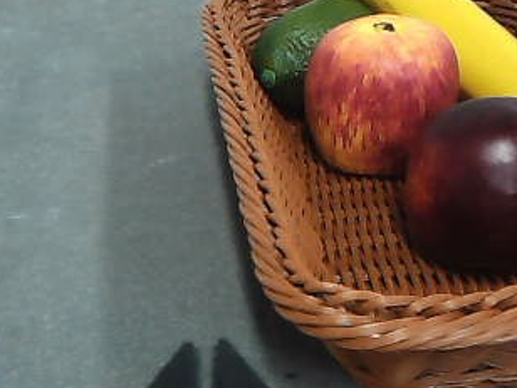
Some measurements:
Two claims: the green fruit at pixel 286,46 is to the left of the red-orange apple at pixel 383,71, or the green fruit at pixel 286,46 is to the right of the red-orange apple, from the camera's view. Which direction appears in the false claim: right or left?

right

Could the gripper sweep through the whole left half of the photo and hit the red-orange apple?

no

